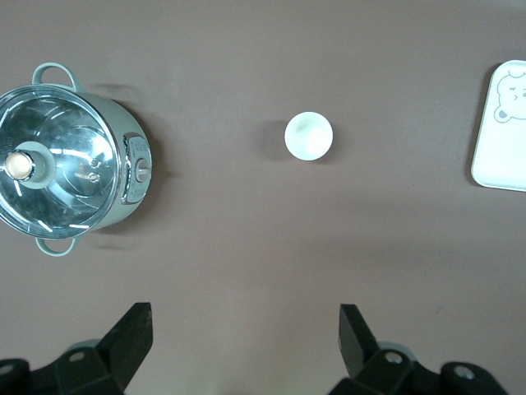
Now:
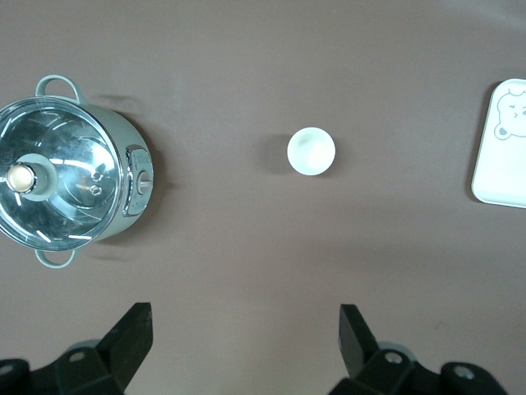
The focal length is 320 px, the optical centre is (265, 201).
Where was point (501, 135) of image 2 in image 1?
[501, 118]
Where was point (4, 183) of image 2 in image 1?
[3, 171]
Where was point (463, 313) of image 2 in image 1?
[463, 298]
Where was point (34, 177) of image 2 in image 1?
[33, 164]
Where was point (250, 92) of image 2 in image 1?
[247, 79]
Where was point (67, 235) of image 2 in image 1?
[67, 224]
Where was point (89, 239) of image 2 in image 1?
[89, 227]
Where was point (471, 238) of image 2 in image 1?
[471, 222]
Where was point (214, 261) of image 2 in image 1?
[213, 248]
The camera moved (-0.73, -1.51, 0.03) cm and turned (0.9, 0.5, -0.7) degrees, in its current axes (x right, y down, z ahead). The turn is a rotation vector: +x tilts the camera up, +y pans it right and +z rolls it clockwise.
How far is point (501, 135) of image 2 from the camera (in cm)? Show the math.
Same point in image 1: (501, 118)
Lens distortion: small
Without the rotation = (501, 118) rotated by (-0.9, -0.5, 0.7) degrees = (497, 127)
Disparity in y = 127 - 135 = -8 px, too small to triangulate
Depth by eye ≈ 57.4 cm
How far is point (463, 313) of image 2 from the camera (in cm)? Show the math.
Same point in image 1: (463, 298)
Lens distortion: small
Without the rotation = (463, 298) rotated by (-0.9, -0.5, 0.7) degrees = (459, 305)
Disparity in y = 305 - 313 = -8 px, too small to triangulate
Depth by eye ≈ 62.3 cm
